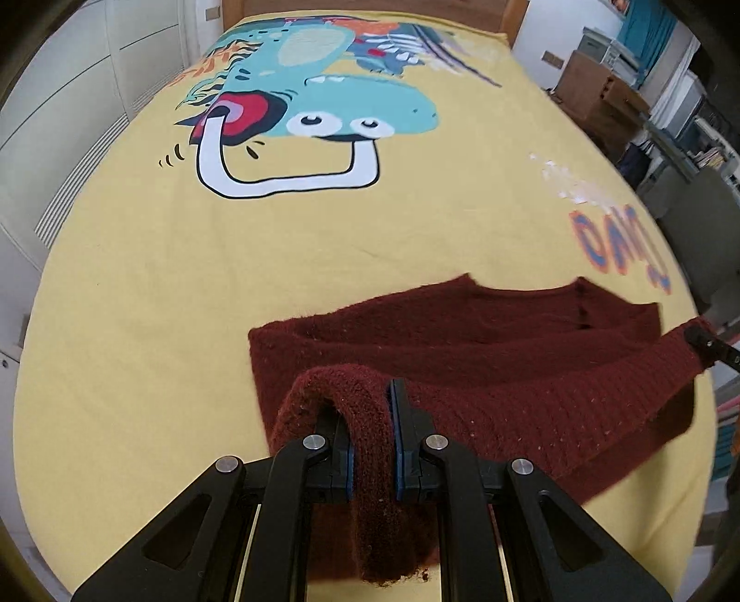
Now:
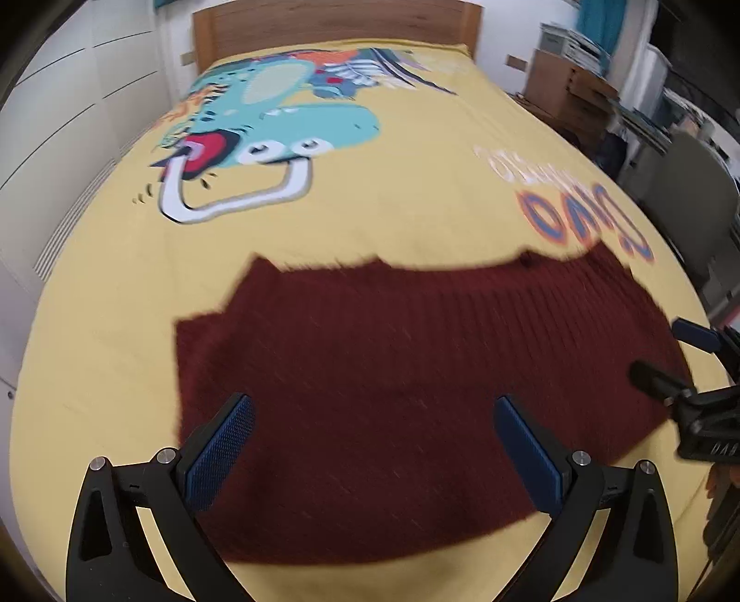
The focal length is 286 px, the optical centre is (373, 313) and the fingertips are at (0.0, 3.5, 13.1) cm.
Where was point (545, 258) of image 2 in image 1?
[594, 286]
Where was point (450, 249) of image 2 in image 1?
[518, 266]
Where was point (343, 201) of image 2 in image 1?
[416, 197]
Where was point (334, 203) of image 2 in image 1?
[407, 198]
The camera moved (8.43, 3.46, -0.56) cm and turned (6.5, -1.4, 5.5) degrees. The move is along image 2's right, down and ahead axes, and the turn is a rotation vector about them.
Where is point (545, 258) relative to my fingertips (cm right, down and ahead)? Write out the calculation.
In image 1: (594, 286)
Lens distortion: too large to triangulate
Estimated depth ≈ 27.8 cm
Right of the camera ≈ 19.6 cm
Down from the camera ≈ -6.2 cm
Offset = (right, down, depth) - fingertips = (19.6, -6.2, 27.8) - (0.0, 3.5, 13.1) = (19.6, -9.7, 14.7) cm
Between the fingers? no
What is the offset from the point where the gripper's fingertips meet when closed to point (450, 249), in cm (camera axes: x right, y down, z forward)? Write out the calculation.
In image 1: (518, 266)
Lens distortion: too large to triangulate
Estimated depth ≈ 29.1 cm
Right of the camera ≈ 8.2 cm
Down from the camera ≈ -6.8 cm
Offset = (right, down, depth) - fingertips = (8.2, -6.8, 29.1) - (0.0, 3.5, 13.1) = (8.2, -10.3, 16.0) cm
Between the fingers? no
